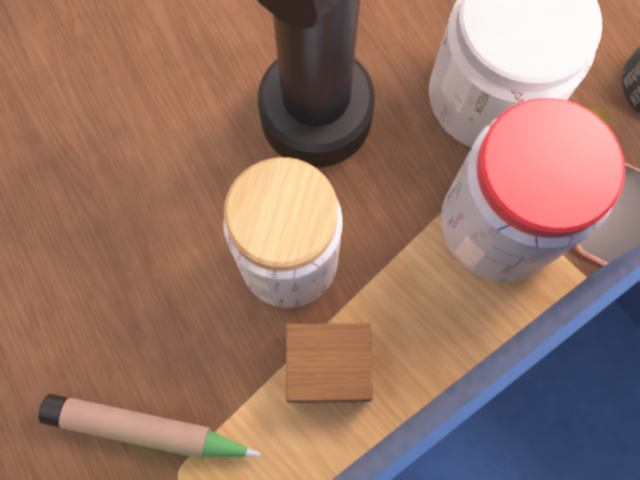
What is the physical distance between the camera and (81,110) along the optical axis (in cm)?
50.3

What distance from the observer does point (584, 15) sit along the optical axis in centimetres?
41.0

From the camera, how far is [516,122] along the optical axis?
1.240ft

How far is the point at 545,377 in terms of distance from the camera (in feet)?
1.49

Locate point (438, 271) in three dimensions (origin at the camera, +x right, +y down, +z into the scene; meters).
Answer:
(0.077, 0.020, 0.473)

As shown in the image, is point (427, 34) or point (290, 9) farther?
point (427, 34)

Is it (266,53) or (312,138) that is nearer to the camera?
(312,138)

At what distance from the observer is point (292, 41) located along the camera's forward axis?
0.37 metres

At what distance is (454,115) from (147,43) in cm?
22.2

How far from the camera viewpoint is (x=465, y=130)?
474mm

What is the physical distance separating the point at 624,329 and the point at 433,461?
5.82 inches

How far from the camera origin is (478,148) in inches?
15.44

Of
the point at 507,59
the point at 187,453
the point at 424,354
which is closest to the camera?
the point at 507,59

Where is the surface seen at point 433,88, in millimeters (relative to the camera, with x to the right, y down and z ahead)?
(75, -101, 484)

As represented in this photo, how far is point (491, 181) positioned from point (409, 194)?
12.2 centimetres

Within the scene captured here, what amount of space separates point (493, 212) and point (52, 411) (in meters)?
0.28

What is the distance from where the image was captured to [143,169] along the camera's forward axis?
492mm
